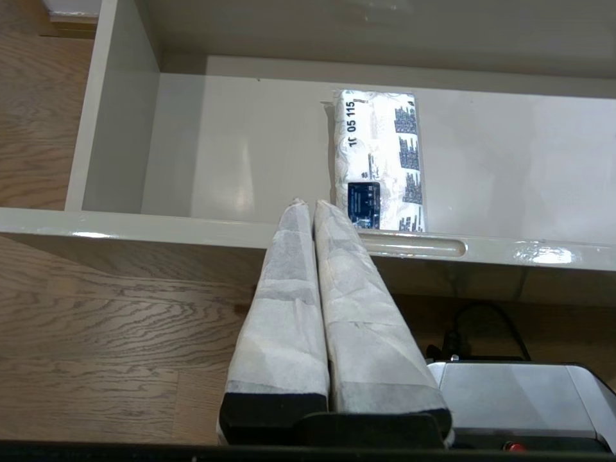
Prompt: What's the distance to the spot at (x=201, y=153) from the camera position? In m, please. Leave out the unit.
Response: 0.525

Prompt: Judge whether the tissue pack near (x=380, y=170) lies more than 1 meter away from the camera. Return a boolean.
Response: false

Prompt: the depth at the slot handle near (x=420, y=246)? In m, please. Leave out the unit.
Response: 0.301

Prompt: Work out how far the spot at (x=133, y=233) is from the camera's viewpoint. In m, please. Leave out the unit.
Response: 0.287

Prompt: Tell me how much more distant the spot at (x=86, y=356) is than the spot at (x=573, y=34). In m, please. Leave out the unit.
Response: 0.301

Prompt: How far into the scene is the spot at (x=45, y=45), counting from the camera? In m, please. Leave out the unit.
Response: 0.990

